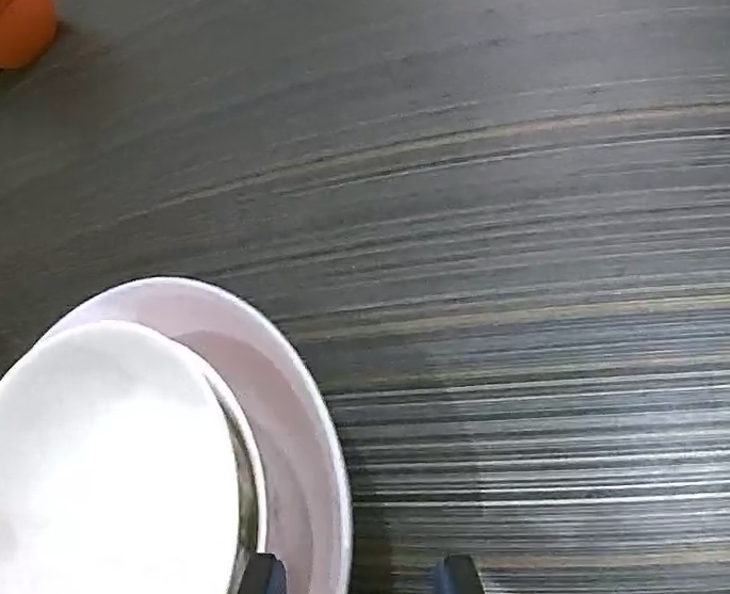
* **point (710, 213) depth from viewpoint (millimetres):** 198
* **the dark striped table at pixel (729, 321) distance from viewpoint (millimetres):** 182
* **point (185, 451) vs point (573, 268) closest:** point (185, 451)
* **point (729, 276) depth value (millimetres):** 187
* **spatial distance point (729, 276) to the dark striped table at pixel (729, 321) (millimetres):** 15
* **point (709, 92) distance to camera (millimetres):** 215
